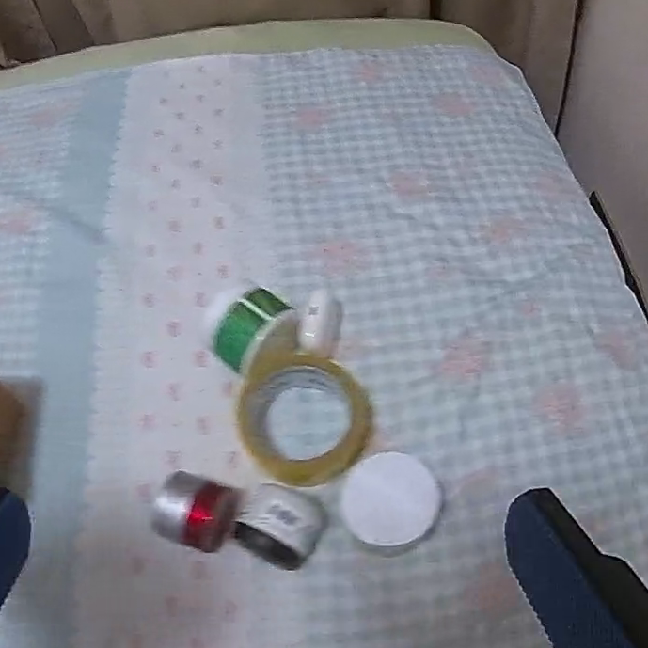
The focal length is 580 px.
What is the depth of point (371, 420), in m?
0.441
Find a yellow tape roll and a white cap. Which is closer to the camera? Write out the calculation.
Yellow tape roll: pixel (279, 371), depth ≈ 43.8 cm
White cap: pixel (389, 497), depth ≈ 38.2 cm
Compare the depths: 38.2 < 43.8
Closer: white cap
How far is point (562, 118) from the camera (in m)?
0.788
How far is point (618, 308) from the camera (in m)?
0.461
